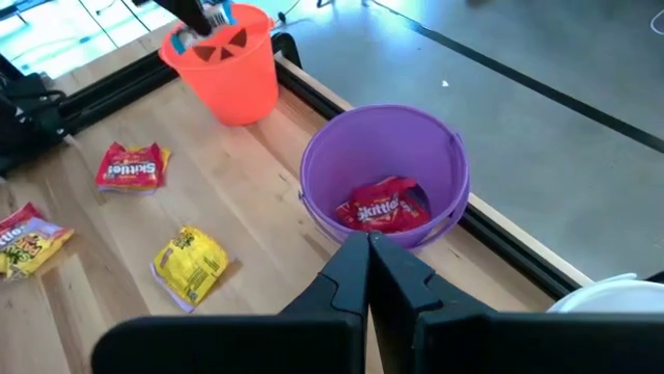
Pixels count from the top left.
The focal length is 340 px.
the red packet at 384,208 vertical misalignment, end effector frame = Down by 9.6 cm
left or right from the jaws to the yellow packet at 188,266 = Left
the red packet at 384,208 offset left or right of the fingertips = Right by 3.9 cm
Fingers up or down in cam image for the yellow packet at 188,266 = Down
